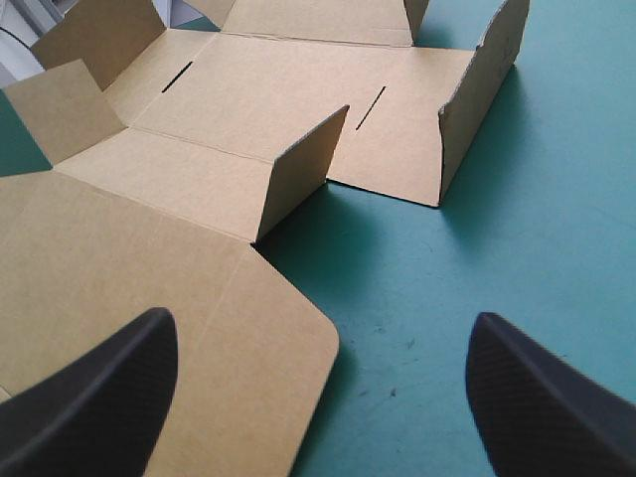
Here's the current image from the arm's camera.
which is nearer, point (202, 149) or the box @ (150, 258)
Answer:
the box @ (150, 258)
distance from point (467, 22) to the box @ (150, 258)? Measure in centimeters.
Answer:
Somewhere around 38.5 centimeters.
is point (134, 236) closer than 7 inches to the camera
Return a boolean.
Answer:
False
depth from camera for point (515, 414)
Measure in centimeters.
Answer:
I'd say 9.7 centimeters.
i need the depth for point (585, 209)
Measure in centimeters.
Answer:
Close to 34.0 centimeters.
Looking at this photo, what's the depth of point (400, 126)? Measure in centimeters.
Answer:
Roughly 43.9 centimeters from the viewpoint.
